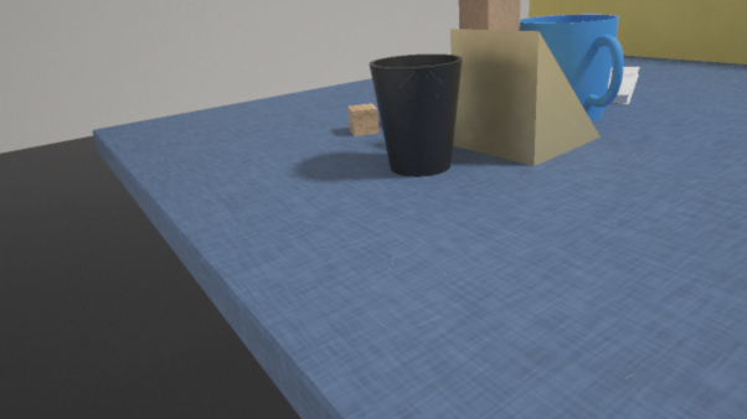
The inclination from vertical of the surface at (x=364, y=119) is 0 degrees.
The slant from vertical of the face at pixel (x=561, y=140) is 0 degrees.
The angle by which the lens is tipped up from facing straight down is 66 degrees.
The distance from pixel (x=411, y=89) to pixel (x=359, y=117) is 158 mm.
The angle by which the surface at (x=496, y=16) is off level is 90 degrees.
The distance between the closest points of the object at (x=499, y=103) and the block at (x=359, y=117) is 93 mm.
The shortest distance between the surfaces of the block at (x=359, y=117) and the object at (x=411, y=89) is 88 mm.
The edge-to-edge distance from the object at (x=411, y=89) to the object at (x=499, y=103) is 22 mm.
